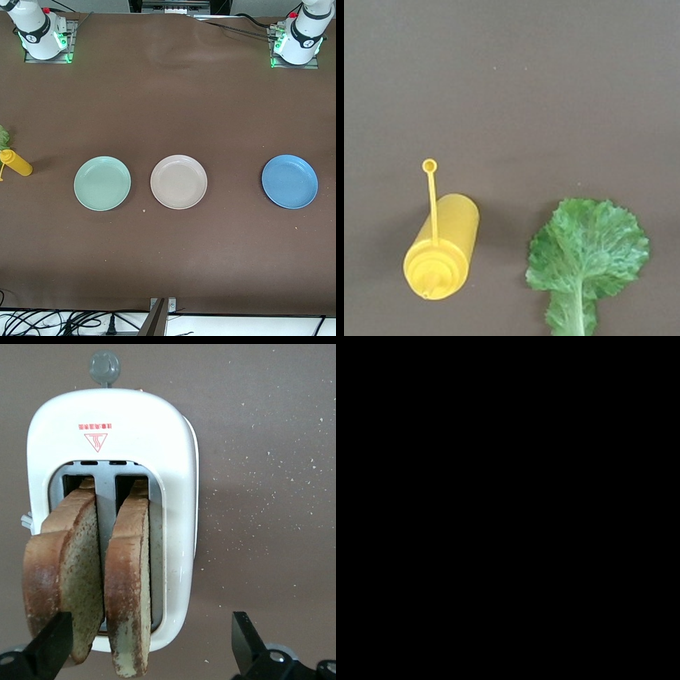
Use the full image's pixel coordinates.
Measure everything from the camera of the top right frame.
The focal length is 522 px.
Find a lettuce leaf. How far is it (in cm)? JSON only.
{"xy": [585, 257], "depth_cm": 51.2}
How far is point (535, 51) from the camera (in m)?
0.475
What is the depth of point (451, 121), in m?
0.490
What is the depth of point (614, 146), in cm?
50.1
